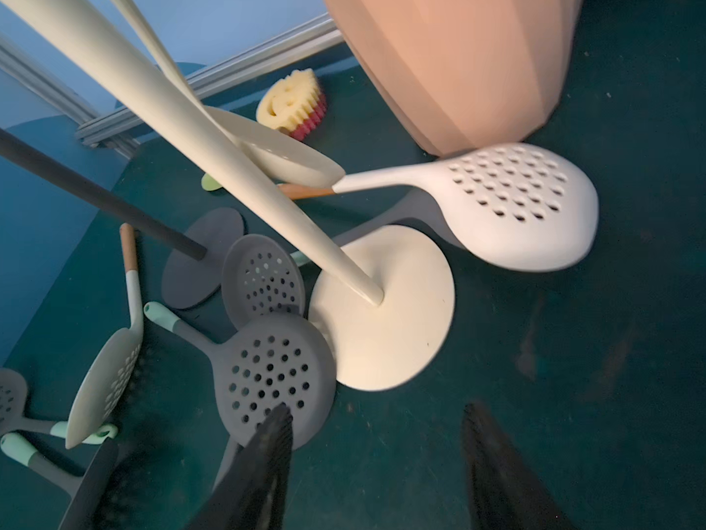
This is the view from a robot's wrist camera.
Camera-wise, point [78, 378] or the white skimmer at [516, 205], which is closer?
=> Of point [78, 378] and the white skimmer at [516, 205], the one in front from the camera's view is the white skimmer at [516, 205].
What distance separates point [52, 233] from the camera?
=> The camera depth at point [52, 233] is 66.3 cm.
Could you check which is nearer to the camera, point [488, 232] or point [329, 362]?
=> From the camera's viewpoint, the closer of point [488, 232] and point [329, 362] is point [488, 232].
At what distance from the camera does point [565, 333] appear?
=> Point [565, 333] has a depth from the camera of 22.7 cm.
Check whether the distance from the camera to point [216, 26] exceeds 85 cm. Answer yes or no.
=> No
